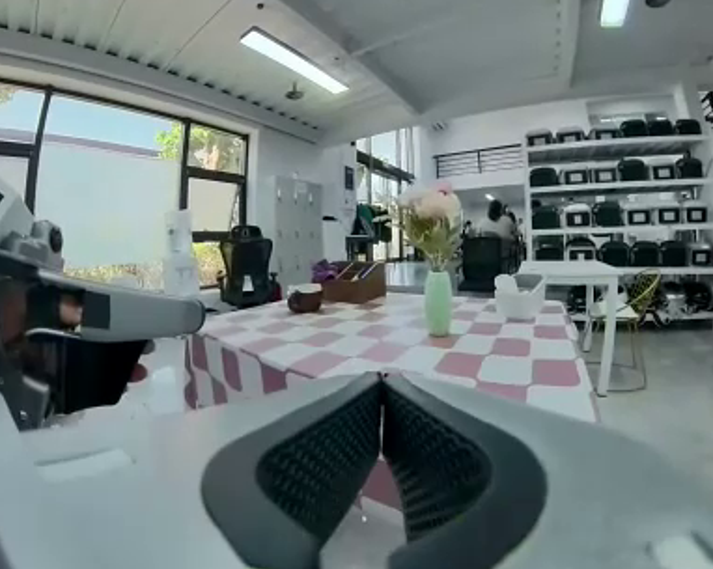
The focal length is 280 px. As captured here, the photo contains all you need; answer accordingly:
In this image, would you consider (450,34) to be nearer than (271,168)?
Yes

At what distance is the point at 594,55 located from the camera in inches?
64.35

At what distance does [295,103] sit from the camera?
3.34m

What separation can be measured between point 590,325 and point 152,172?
4640mm

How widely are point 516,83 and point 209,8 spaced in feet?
10.79

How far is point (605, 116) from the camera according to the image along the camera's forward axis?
9.298 feet

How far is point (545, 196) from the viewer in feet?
7.83

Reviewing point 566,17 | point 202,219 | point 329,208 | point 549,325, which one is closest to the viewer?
point 549,325

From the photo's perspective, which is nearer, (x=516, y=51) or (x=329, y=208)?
(x=516, y=51)

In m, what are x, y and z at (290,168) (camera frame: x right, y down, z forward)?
(-1.024, -1.704, 3.953)

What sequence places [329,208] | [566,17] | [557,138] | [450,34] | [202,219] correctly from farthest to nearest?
1. [329,208]
2. [202,219]
3. [557,138]
4. [450,34]
5. [566,17]

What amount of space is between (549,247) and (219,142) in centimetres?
422.6

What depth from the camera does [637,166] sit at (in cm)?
173.4

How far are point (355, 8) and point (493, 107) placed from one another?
6.750 ft

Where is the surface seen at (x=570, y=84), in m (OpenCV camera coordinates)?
(2.380, -2.172, 2.112)

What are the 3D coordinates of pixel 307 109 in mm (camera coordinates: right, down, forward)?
(-757, -2457, 3506)

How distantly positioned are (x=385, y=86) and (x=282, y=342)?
3035 mm

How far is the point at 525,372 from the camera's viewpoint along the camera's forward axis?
35.0 cm

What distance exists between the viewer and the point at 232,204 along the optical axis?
367.8 cm

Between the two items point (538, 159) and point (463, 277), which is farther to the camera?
point (463, 277)

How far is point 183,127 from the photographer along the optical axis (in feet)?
9.60

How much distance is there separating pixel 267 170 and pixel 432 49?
8.628ft

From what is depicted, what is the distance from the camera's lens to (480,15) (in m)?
1.56
